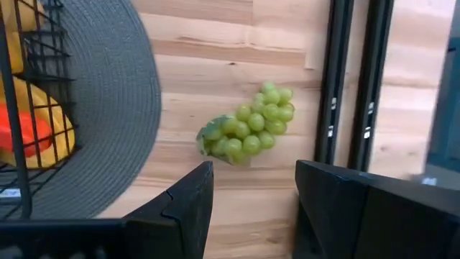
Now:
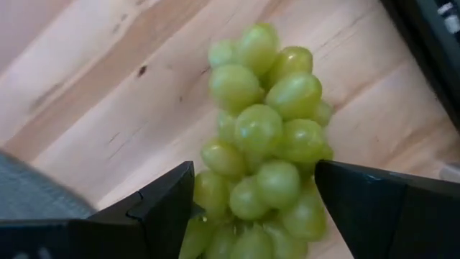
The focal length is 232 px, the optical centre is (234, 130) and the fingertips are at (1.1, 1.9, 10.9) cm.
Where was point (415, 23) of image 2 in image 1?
[322, 126]
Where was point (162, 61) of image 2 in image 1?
[242, 67]
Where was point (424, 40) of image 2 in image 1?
[321, 133]
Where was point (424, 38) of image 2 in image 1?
[321, 132]
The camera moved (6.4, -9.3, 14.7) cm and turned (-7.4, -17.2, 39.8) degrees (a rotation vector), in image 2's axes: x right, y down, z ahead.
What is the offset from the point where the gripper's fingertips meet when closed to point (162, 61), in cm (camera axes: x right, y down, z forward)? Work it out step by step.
In image 1: (242, 67)
Lens distortion: small
Without the rotation = (242, 67) rotated by (7.4, 17.2, -39.8) degrees = (253, 20)
Shift in x = 253 − 162 = 91 px
Pixels from centre = 253 − 234 = 19 px
Depth = (focal length × move right − pixels from centre × move ahead) ÷ shift = (232 × 6.4 − 19 × 14.7) ÷ 91 = (1484.8 − 279.3) ÷ 91 = 1205.5 ÷ 91 = 13.2 cm
Right of the camera = (x − centre x) × depth ÷ focal length = (162 − 234) × 13.2 ÷ 232 = -4.1 cm
Down from the camera = (y − centre y) × depth ÷ focal length = (61 − 130) × 13.2 ÷ 232 = -3.9 cm
From the fingertips = (right, down, depth) − fingertips = (-4.1, -3.9, 13.2) − (1.1, 1.9, 10.9) = (-5.2, -5.8, 2.3) cm
Between the fingers? no
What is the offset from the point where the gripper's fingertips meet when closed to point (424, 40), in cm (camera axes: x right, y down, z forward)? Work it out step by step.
In image 1: (321, 133)
Lens distortion: small
Without the rotation = (321, 133) rotated by (7.4, 17.2, -39.8) degrees = (376, 9)
Shift in x = 376 − 424 = -48 px
Pixels from centre = 376 − 234 = 142 px
Depth = (focal length × move right − pixels from centre × move ahead) ÷ shift = (232 × 6.4 − 142 × 14.7) ÷ (-48) = (1484.8 − 2087.4) ÷ (-48) = -602.6 ÷ (-48) = 12.6 cm
Right of the camera = (x − centre x) × depth ÷ focal length = (424 − 234) × 12.6 ÷ 232 = 10.3 cm
Down from the camera = (y − centre y) × depth ÷ focal length = (40 − 130) × 12.6 ÷ 232 = -4.9 cm
From the fingertips = (right, down, depth) − fingertips = (10.3, -4.9, 12.6) − (1.1, 1.9, 10.9) = (9.2, -6.8, 1.7) cm
Between the fingers? no
